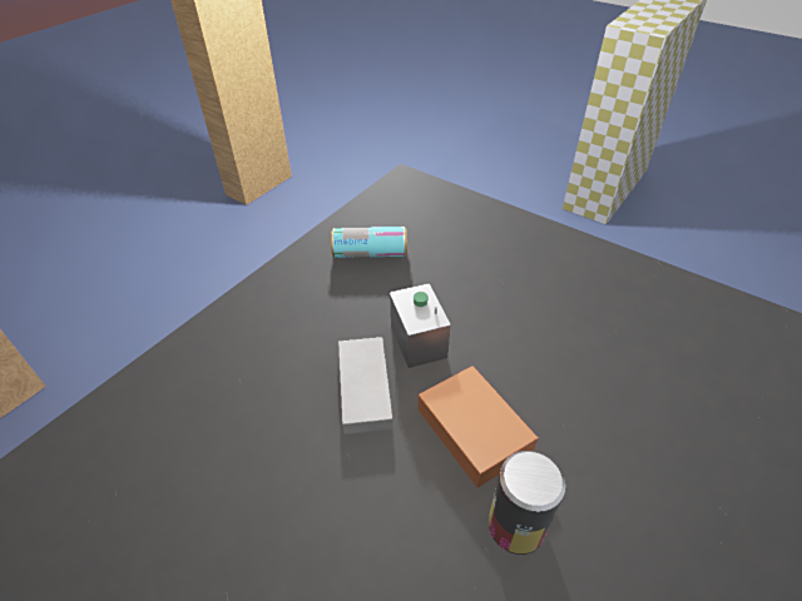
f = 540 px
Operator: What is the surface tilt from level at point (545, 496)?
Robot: Approximately 1°.
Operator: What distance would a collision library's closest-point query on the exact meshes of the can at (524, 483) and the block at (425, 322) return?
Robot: Approximately 9.0 inches.
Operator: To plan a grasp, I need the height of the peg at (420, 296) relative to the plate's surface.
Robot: Approximately 0.4 inches.
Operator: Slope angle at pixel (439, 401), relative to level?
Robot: Approximately 0°.
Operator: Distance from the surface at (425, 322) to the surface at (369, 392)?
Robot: Approximately 5.0 inches.
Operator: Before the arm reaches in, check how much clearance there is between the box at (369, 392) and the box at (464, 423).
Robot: Approximately 1.5 inches.
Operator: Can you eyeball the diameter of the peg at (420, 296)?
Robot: Approximately 0.9 inches.
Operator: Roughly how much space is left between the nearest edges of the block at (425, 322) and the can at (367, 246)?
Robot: Approximately 5.5 inches.
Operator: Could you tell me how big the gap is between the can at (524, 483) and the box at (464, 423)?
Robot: Approximately 1.1 inches.
